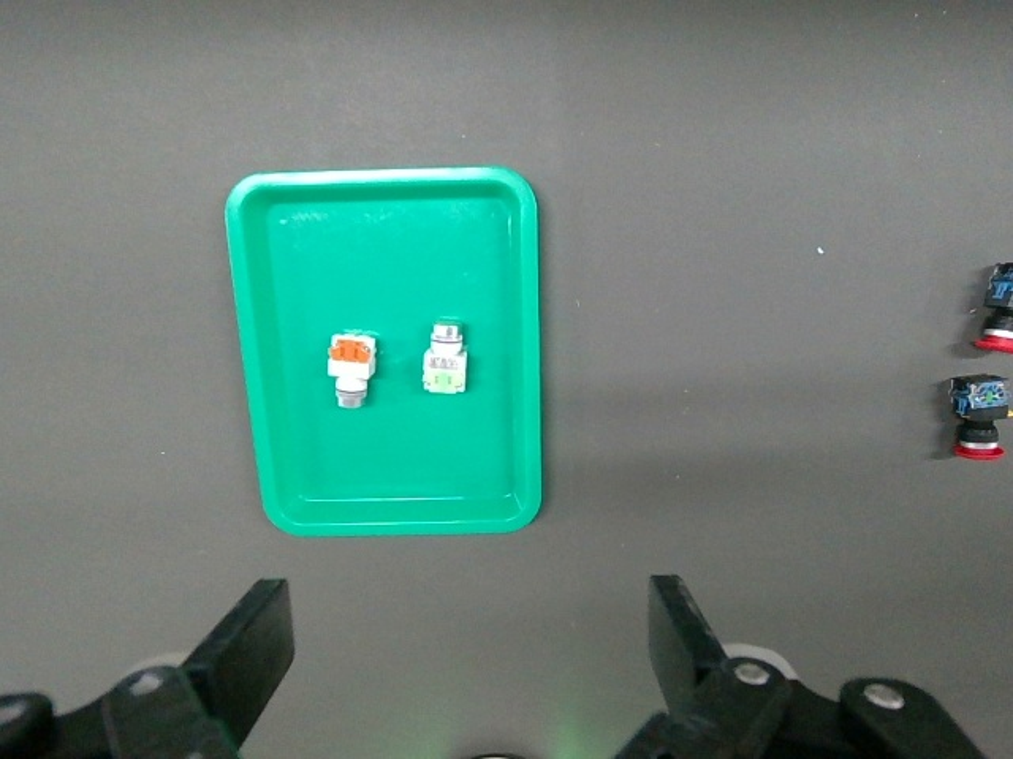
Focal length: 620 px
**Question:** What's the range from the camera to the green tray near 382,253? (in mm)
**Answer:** 549 millimeters

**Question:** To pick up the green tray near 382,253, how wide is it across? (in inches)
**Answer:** 10.4 inches

